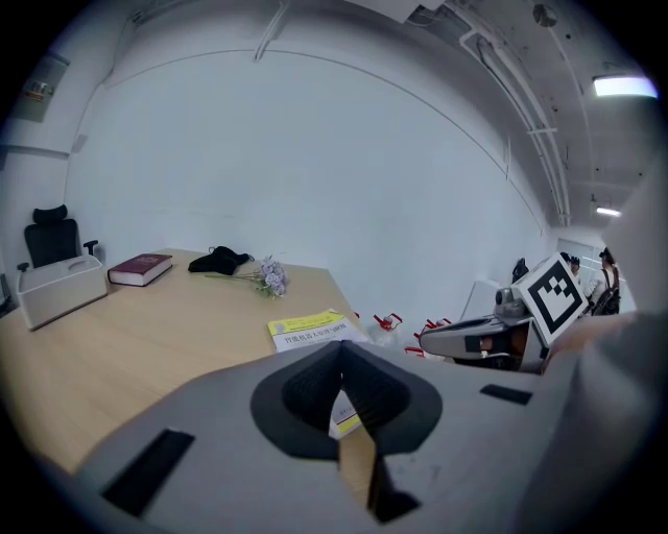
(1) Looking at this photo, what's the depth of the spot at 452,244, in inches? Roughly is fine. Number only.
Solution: 43
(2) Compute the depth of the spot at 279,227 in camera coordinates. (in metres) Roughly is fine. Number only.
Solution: 0.80
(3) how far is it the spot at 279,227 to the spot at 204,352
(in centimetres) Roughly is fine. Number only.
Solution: 69
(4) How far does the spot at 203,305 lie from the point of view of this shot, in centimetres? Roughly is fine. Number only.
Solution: 33
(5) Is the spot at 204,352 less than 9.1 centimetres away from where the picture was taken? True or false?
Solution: false
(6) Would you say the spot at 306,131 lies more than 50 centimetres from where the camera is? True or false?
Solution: true
